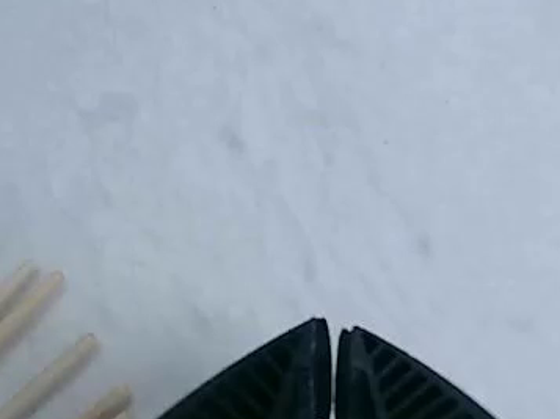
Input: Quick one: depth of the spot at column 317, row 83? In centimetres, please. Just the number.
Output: 23.7
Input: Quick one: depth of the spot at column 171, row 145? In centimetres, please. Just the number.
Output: 24.3
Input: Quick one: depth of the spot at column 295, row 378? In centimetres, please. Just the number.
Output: 11.8
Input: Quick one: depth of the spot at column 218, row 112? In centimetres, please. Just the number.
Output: 24.3
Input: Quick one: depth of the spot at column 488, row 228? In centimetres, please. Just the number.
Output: 21.1
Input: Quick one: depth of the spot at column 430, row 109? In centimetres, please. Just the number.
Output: 22.6
